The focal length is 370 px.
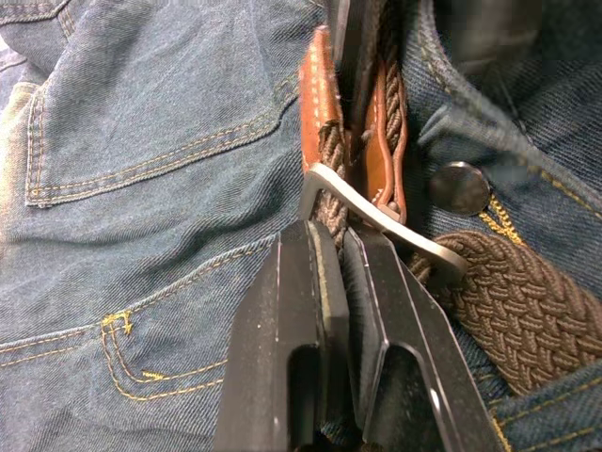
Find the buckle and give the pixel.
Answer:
(376, 212)

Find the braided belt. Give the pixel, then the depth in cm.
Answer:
(527, 302), 7.9 cm

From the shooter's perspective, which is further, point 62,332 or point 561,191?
point 62,332

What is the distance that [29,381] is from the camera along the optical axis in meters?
0.166

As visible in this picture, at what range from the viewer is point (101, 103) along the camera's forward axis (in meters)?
0.214

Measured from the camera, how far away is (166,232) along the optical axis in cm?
15.4

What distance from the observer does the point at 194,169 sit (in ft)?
0.545

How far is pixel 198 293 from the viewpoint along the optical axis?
0.442 feet

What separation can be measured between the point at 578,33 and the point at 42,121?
0.257 metres

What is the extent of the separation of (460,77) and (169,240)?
11.7 cm

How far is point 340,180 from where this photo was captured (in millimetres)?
82

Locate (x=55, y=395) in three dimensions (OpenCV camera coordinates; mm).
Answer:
(-103, 73, 157)

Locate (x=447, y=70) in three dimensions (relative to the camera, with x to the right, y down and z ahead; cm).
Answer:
(3.6, -3.7, 8.7)

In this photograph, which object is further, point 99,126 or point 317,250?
point 99,126

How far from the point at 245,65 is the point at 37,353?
163mm

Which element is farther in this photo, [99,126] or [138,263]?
[99,126]

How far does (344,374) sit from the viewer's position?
0.216ft

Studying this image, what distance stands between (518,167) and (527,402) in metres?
0.052

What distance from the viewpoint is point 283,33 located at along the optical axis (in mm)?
155
